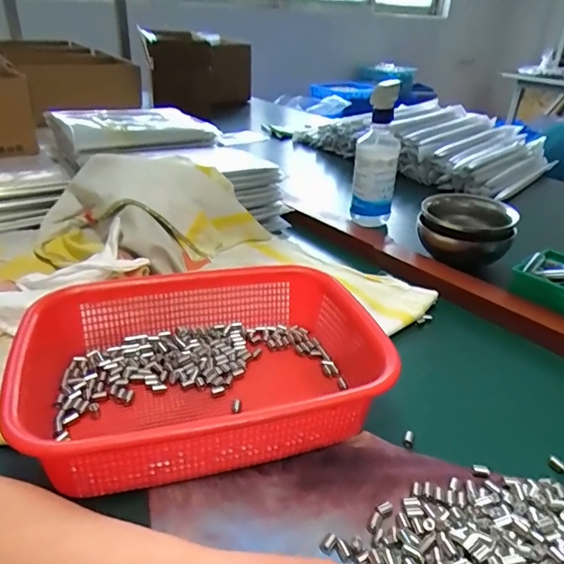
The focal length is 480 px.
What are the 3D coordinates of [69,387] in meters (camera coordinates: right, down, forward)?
(-0.185, 0.092, 0.418)

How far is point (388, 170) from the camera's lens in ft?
2.50

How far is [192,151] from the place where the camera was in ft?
2.74

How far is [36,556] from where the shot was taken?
23.5 cm

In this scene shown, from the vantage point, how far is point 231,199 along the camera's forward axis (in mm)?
693

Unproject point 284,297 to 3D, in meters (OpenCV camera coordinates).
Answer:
(0.002, 0.017, 0.518)

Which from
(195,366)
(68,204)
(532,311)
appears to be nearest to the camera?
(195,366)

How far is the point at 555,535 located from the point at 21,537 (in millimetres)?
312

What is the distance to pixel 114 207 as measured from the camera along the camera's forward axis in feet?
2.02

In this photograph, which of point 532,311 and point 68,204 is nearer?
point 532,311

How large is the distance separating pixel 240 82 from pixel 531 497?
1458 millimetres

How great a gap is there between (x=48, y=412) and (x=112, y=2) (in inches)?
56.69

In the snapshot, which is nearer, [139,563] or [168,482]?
[139,563]

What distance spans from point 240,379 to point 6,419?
0.640 feet

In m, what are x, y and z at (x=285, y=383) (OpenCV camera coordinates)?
(0.003, 0.095, 0.444)

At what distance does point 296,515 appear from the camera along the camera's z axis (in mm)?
329

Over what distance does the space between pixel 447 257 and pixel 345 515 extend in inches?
16.98

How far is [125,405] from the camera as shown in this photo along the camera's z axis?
40.3cm

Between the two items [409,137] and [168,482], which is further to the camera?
[409,137]

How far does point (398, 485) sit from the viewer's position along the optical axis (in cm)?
35.6

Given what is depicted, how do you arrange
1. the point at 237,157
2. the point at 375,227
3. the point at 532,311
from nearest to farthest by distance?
the point at 532,311 → the point at 375,227 → the point at 237,157

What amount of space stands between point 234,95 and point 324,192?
23.45 inches

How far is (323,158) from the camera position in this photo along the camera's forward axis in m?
1.24
